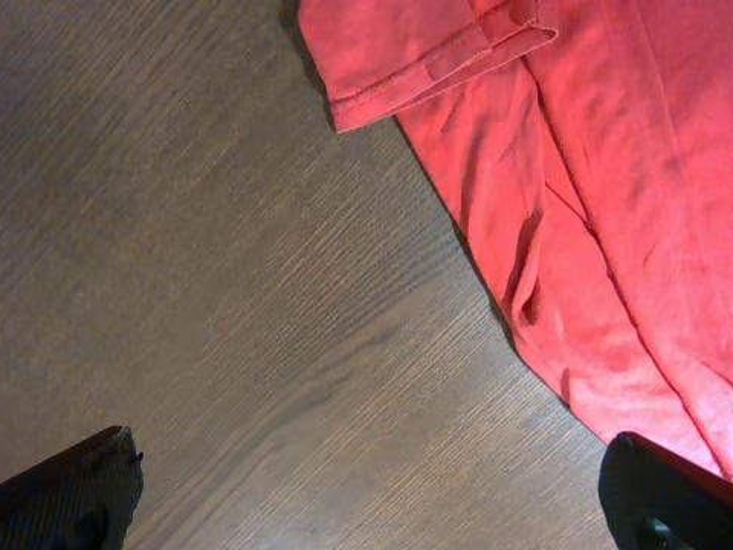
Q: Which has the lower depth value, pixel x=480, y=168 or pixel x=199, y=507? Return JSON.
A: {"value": "pixel x=480, y=168"}
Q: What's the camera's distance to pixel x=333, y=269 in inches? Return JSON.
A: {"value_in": 10.9}
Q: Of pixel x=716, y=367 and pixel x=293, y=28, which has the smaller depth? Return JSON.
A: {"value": "pixel x=293, y=28"}
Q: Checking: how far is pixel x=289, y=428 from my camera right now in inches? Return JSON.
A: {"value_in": 11.6}
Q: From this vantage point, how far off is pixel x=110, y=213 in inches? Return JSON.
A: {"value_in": 10.4}
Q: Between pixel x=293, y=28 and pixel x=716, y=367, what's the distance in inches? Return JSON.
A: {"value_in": 12.1}
